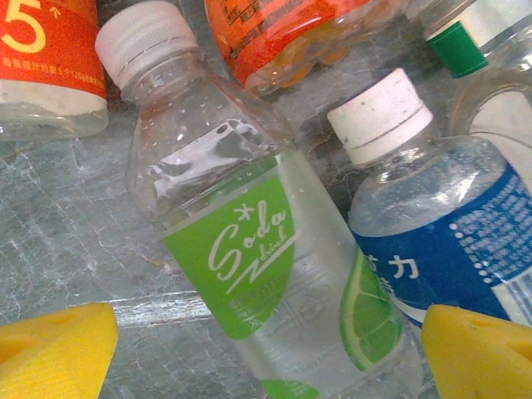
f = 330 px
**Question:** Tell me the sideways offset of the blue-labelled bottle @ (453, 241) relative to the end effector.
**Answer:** Right: 5 cm

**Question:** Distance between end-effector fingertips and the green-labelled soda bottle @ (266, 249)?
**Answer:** About 2 cm

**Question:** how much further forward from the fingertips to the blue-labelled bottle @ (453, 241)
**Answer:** About 1 cm

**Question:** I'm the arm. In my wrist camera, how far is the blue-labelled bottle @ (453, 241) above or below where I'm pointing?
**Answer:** Up: 2 cm

